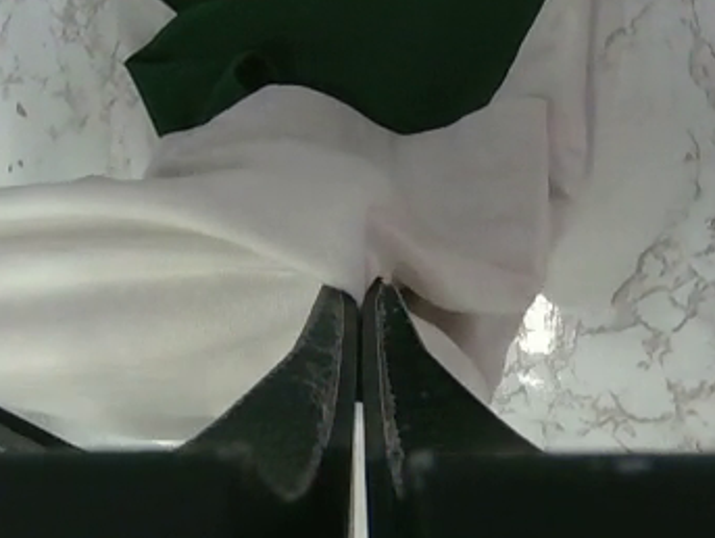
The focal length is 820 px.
Would the surface at (63, 80) be more than 110 cm from the camera in this shot? Answer yes or no. no
Give me the range from the camera to the surface at (167, 84). Roughly is fine. I'd say 39 cm.
Say which is more distant from the camera: the surface at (707, 286) or the surface at (451, 528). I think the surface at (707, 286).
